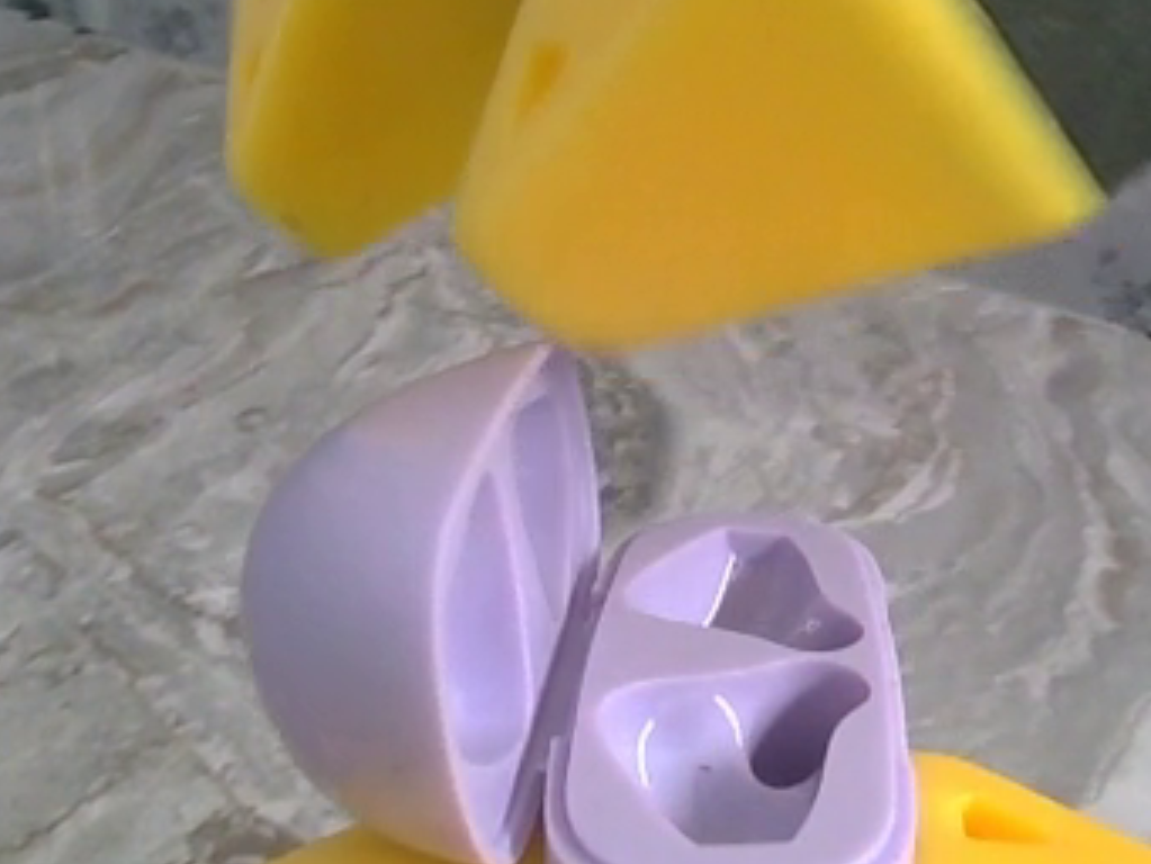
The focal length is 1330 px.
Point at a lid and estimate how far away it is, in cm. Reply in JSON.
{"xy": [426, 545], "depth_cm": 6.7}
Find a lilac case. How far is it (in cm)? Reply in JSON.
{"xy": [690, 703], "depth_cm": 7.9}
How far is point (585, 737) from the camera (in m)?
0.073
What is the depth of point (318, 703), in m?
0.067
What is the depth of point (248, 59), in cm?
13.5
